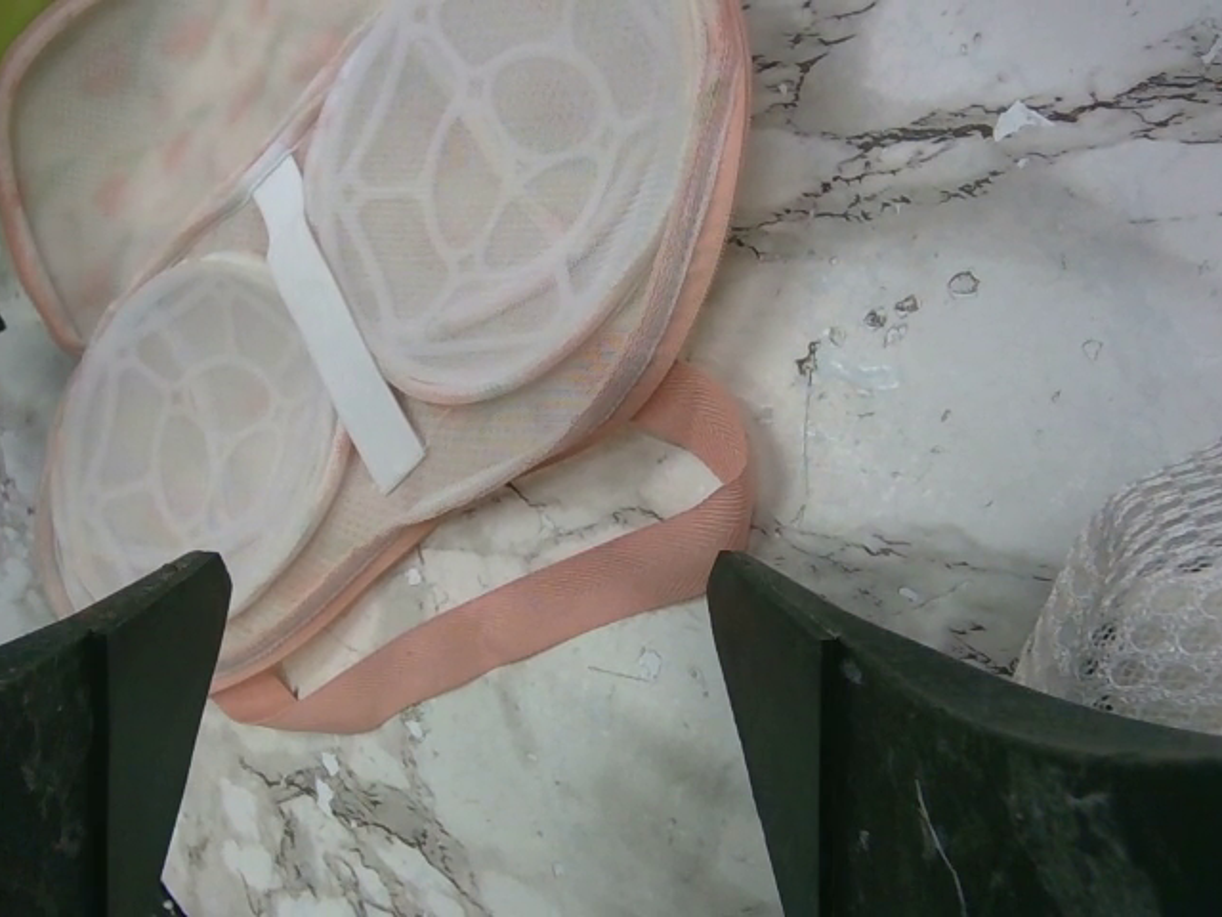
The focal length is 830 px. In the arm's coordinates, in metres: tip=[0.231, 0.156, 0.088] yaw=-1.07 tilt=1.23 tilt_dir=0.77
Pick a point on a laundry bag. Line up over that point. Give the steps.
Laundry bag: at (367, 209)
Where the gripper would land: (651, 599)
Gap right in the image ≈ -0.087 m
Gap up in the image ≈ 0.134 m
Image right, in the arm's axes = (cos(yaw), sin(yaw)) = (cos(-1.07), sin(-1.07)) = (0.480, -0.877)
Image up, in the arm's axes = (-sin(yaw), cos(yaw)) = (0.877, 0.480)
Move = gap right × image right + gap up × image up = -0.087 × (0.480, -0.877) + 0.134 × (0.877, 0.480) = (0.076, 0.141) m
Goal = tip + move = (0.231, 0.156) + (0.076, 0.141) = (0.307, 0.297) m
Distance to move = √(0.076² + 0.141²) = 0.160 m
Lined up to begin with (within 0.02 m)? 0.160 ≥ 0.02, so no
